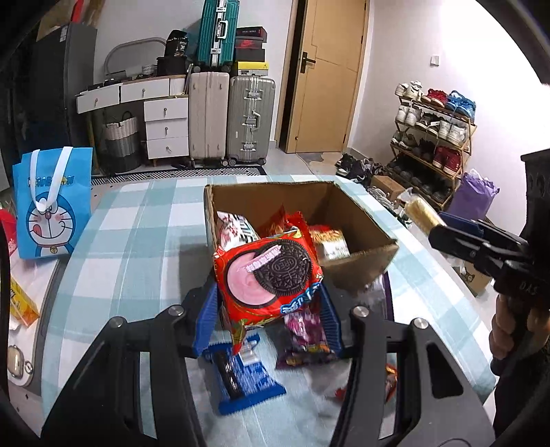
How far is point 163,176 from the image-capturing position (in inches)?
76.32

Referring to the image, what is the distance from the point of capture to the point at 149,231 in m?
0.43

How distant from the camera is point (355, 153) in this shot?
9.764 feet

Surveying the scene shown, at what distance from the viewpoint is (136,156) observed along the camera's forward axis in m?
1.97

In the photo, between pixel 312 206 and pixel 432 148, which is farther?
pixel 432 148

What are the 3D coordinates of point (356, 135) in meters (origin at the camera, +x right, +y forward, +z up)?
(1.359, 2.936, 1.249)

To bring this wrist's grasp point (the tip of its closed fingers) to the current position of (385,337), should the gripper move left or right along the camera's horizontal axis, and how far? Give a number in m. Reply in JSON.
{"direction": "right", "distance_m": 0.041}

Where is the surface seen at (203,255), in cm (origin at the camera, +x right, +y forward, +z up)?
(-12.9, 39.6, -7.8)

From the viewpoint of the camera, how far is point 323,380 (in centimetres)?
22.1

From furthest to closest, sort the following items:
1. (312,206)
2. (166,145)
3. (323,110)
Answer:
(323,110)
(166,145)
(312,206)

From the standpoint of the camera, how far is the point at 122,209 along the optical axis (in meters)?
0.48

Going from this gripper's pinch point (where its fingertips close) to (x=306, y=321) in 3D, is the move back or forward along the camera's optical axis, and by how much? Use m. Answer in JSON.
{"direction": "forward", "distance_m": 0.119}

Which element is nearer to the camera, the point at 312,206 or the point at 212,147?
the point at 312,206

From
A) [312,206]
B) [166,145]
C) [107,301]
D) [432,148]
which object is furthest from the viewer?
[166,145]

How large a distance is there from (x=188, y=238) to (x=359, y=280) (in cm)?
34.2

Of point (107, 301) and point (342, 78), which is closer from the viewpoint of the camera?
point (107, 301)

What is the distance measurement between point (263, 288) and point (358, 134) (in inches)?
132.57

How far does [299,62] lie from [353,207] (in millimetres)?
2686

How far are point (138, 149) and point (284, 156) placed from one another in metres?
1.84

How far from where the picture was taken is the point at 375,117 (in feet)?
8.08

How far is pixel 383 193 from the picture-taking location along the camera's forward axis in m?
1.80

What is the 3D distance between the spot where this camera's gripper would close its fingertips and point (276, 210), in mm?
287

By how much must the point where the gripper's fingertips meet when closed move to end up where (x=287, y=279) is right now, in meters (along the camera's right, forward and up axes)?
(0.009, -0.033, 0.005)

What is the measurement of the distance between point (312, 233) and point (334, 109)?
298.4cm

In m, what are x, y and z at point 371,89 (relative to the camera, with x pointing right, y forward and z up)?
(1.482, 2.395, 1.821)

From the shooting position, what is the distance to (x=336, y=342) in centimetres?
6.6

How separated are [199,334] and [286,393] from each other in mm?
224
